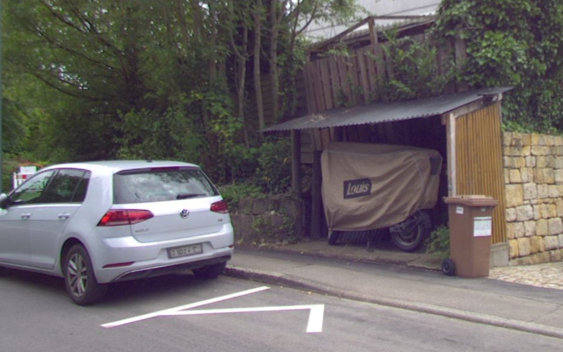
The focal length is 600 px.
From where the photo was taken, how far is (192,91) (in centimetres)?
1179

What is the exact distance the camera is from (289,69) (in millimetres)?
10831

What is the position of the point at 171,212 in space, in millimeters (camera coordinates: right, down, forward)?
(-1123, 368, 6542)

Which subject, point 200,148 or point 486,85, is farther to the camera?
point 200,148

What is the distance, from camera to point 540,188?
8.58 m

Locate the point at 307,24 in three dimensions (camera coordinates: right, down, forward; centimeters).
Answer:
(44, -248, 1012)

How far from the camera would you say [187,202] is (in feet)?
22.1

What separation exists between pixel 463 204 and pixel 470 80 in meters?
2.64

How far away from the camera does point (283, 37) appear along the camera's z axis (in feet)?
38.0

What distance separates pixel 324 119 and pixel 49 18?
34.7 ft

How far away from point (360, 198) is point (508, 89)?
268 cm

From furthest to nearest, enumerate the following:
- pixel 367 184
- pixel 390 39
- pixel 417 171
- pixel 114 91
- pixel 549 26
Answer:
pixel 114 91, pixel 390 39, pixel 549 26, pixel 367 184, pixel 417 171

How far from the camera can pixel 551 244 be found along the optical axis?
8.75 metres

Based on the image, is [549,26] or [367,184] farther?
[549,26]

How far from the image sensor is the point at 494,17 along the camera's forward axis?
8634 millimetres

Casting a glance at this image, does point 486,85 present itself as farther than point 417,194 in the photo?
Yes

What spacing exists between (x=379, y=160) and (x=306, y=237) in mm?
2259

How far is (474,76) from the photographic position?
28.2 ft

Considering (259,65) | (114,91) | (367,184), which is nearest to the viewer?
(367,184)

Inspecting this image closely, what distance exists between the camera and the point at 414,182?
25.7 feet

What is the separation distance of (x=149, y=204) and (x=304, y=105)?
18.1ft

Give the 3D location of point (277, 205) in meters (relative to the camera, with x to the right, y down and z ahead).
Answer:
(-0.05, 0.48, 10.13)

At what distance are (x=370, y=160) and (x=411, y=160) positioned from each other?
3.11 feet
